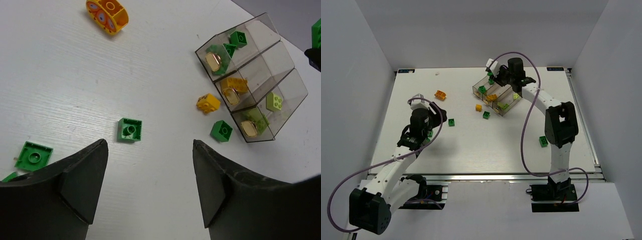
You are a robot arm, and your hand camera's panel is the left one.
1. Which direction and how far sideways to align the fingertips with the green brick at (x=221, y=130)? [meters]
Right: 0.132 m.
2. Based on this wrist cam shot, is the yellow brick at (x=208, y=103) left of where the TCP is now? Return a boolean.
False
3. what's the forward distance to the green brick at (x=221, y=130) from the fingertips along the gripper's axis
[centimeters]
15.2 cm.
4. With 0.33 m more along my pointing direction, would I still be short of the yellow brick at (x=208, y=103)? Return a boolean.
False
